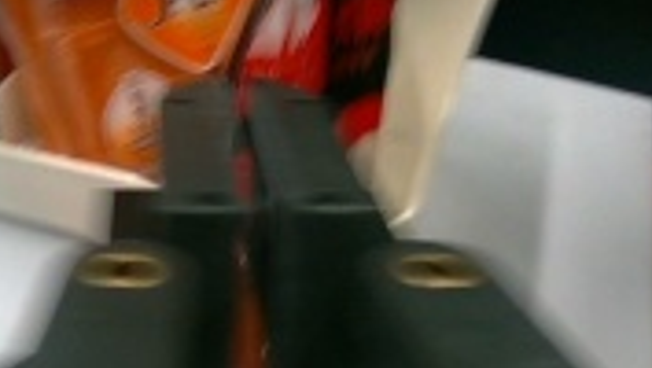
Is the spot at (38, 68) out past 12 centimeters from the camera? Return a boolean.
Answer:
True
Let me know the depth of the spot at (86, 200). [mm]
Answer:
297
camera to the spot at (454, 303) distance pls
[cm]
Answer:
7.5
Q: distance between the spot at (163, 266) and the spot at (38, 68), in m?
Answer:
0.230
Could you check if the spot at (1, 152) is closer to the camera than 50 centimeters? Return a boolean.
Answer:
True
